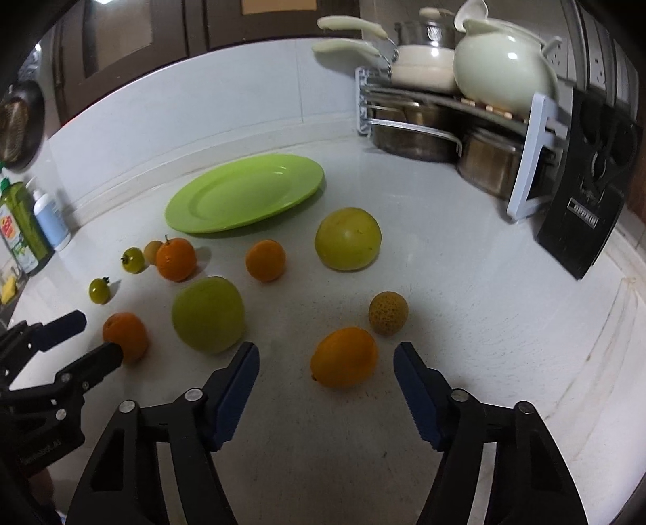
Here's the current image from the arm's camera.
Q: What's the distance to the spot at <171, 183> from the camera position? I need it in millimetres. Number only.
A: 406
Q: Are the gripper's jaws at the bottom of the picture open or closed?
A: Open
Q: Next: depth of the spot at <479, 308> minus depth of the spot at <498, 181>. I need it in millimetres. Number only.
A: -110
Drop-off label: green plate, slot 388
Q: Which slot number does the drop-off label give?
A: Slot 388
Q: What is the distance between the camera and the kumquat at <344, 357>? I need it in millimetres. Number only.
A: 121
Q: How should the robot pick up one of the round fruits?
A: Close the jaws gently around its middle so it isn't bruised and doesn't roll away.
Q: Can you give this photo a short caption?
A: Robot grippers facing fruit on a kitchen counter
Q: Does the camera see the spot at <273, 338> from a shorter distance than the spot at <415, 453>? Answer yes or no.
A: no
